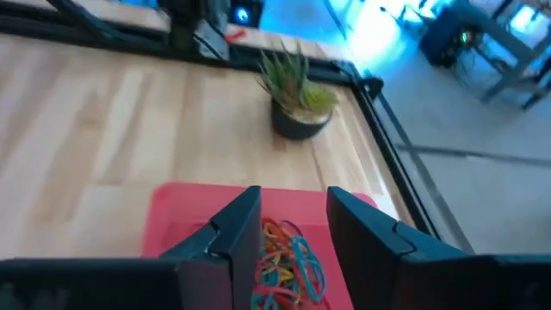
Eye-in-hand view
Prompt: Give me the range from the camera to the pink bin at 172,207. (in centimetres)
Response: 30.8 cm

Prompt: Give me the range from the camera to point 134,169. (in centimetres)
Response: 35.6 cm

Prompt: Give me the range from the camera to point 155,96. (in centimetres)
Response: 45.0 cm

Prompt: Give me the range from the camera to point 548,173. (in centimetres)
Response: 222.8 cm

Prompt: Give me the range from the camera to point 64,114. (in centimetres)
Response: 38.0 cm

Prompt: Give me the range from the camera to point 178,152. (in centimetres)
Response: 39.0 cm

